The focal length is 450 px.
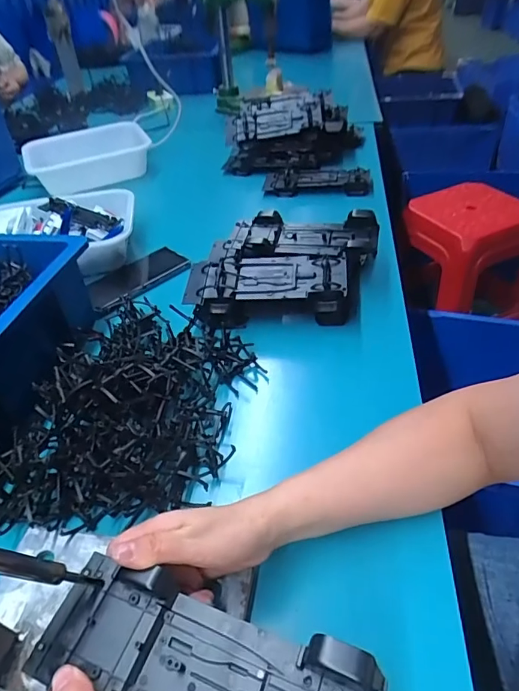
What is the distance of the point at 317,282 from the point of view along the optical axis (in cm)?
51.3

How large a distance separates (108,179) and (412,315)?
0.776 meters

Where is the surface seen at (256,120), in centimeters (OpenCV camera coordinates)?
(-0.5, -42.8, 86.5)

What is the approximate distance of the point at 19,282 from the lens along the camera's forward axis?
1.541 feet

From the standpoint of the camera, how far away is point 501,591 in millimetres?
465

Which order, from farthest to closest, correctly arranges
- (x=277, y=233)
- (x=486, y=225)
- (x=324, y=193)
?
(x=486, y=225), (x=324, y=193), (x=277, y=233)

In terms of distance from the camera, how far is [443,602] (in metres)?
0.326

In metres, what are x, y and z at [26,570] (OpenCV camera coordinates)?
(-0.125, 0.121, 0.244)

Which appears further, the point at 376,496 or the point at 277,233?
the point at 277,233

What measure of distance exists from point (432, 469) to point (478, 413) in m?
0.056

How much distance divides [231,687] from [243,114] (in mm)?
907

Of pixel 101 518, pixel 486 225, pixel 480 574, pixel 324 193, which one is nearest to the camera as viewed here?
pixel 101 518

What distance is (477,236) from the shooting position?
3.699ft

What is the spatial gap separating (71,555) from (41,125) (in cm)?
107.9

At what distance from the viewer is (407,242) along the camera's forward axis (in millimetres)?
1386

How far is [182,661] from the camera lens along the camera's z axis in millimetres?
256

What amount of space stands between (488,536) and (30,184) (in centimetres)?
96.5

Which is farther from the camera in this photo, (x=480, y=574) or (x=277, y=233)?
(x=277, y=233)

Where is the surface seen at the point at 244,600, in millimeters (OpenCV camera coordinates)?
(-10, 180, 321)

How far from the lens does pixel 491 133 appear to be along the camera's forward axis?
1.699 metres

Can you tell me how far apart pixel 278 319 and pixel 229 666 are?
357mm

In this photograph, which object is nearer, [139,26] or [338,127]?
[338,127]

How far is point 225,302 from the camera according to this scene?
1.751ft
